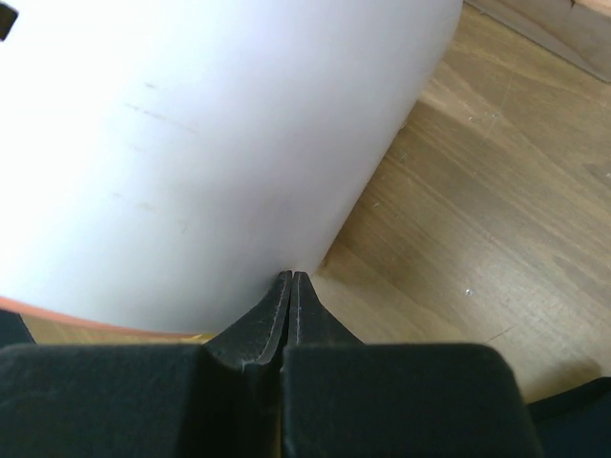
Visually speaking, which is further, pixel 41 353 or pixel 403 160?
pixel 403 160

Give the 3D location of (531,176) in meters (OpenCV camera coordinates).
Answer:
(0.152, -0.037, 0.252)

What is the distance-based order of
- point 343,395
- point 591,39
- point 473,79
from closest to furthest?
point 343,395
point 591,39
point 473,79

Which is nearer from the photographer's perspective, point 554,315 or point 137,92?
point 137,92

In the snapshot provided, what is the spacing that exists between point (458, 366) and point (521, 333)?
0.839 ft

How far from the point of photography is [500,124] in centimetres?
26.2

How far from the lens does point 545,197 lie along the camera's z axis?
0.25 meters

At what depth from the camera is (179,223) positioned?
10.6cm

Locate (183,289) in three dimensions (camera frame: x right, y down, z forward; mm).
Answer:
(-38, 18, 114)

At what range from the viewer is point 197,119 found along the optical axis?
98 mm

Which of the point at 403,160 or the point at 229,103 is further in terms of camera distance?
the point at 403,160

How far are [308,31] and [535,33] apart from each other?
0.745ft

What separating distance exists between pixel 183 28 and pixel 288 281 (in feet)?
0.27

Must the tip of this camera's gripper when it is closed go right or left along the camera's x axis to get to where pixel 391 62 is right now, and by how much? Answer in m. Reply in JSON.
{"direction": "right", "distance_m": 0.035}

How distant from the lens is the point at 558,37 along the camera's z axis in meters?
0.24

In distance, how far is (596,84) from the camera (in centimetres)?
24.4

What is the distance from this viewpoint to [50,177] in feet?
0.30

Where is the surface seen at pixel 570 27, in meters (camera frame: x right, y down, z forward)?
(0.159, -0.124, 0.225)

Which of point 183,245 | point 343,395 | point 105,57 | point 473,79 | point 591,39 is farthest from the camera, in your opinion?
point 473,79

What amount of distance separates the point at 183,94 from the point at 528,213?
24.0cm

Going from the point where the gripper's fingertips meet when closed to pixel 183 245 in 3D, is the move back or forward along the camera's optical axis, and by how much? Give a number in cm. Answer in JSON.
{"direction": "back", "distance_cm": 4.0}

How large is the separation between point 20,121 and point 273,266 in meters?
0.08

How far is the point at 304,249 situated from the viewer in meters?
0.14

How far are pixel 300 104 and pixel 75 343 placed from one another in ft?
1.28

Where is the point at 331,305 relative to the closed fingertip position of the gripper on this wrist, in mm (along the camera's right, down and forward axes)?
(24, 39, 143)

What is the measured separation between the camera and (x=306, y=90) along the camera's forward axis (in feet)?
0.36

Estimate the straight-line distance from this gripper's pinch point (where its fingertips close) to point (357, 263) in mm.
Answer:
146
